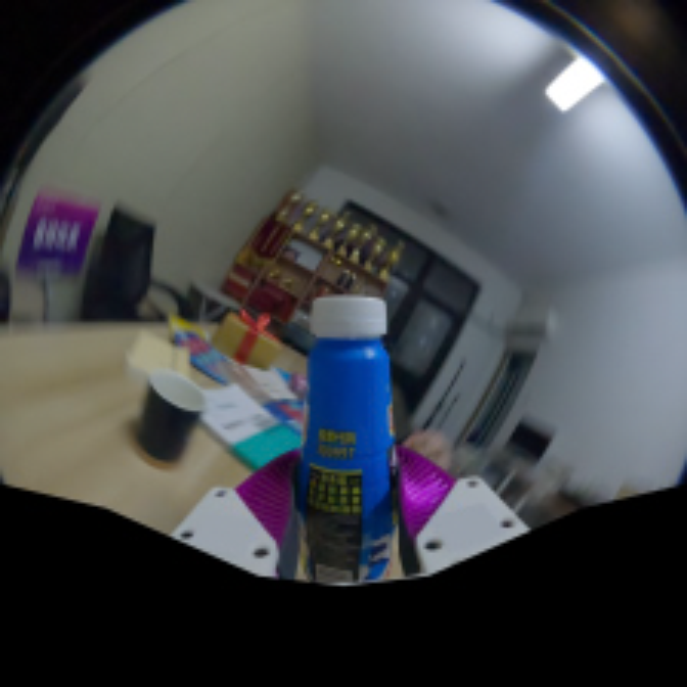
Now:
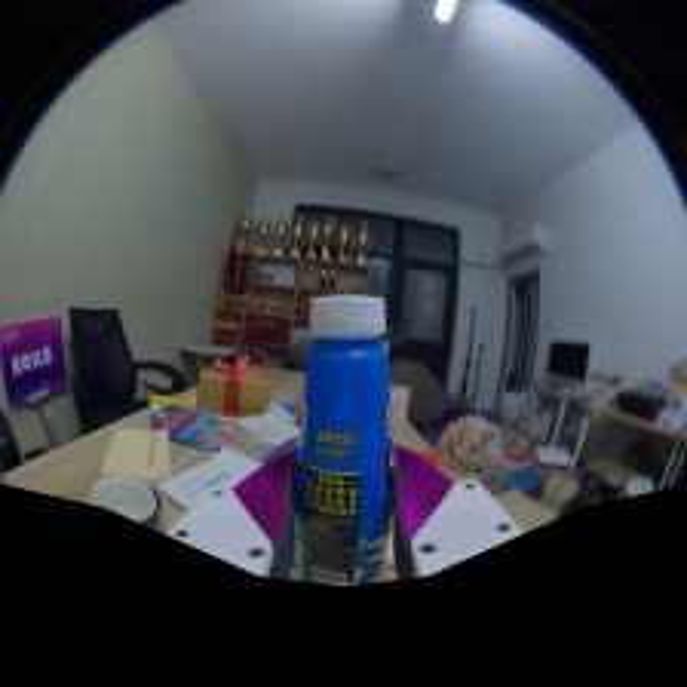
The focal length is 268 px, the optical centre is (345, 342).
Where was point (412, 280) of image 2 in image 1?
[420, 312]
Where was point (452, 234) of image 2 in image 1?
[473, 287]
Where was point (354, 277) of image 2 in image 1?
[371, 287]
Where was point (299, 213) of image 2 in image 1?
[347, 209]
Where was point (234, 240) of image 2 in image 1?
[278, 208]
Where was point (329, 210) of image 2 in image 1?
[376, 218]
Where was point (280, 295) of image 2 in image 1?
[299, 275]
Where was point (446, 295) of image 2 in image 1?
[444, 338]
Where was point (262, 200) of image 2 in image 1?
[319, 183]
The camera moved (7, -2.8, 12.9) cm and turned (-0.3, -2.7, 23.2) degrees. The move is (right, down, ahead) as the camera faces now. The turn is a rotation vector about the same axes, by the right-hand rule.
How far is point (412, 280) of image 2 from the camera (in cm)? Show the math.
Match in image 1: (420, 312)
Lens distortion: small
Without the rotation = (420, 312) rotated by (0.3, 2.7, -23.2) degrees = (415, 280)
Shift in x = 415 - 412 = 3 px, too small to triangulate
Depth ≈ 340.3 cm
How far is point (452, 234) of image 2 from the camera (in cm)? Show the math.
Match in image 1: (473, 287)
Lens distortion: too large to triangulate
Depth ≈ 339.8 cm
